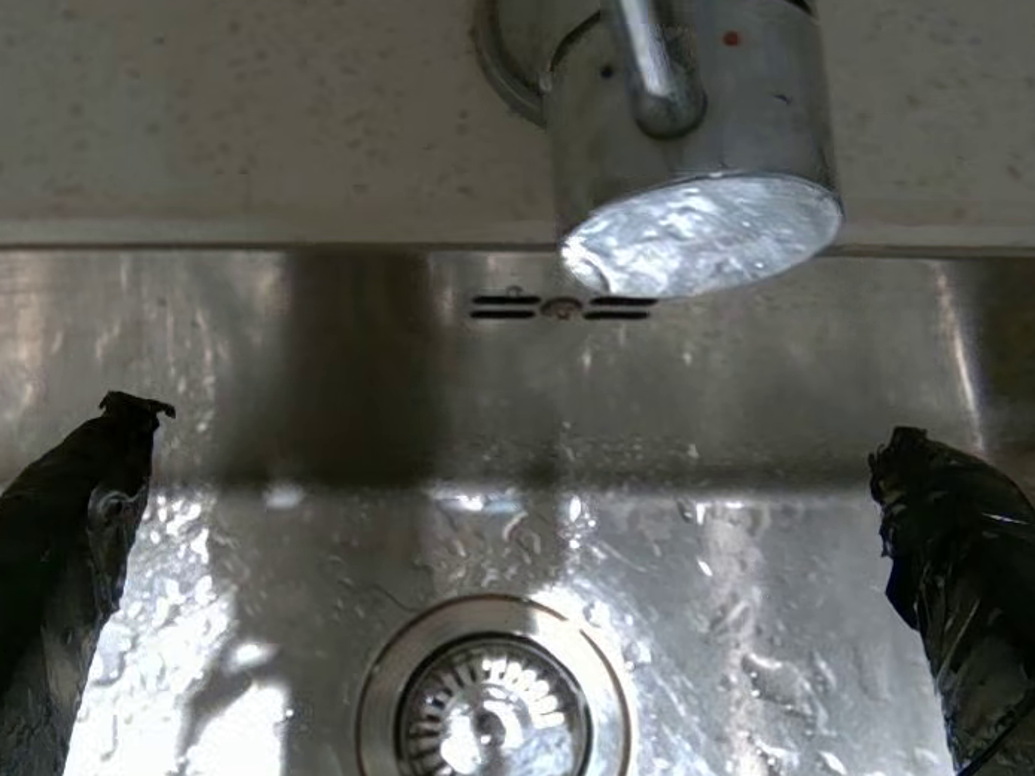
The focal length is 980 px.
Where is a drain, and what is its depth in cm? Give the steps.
Location: (492, 715)
Edges: (359, 734), (627, 734)
Size in pixels = 627 - 359 = 268 px
True size ≈ 11.2 cm
Distance = focal length · true size / size in pixels = 980 · 11.2 / 268 = 41.0 cm
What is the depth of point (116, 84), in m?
0.231
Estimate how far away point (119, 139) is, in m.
0.229
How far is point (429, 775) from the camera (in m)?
0.406
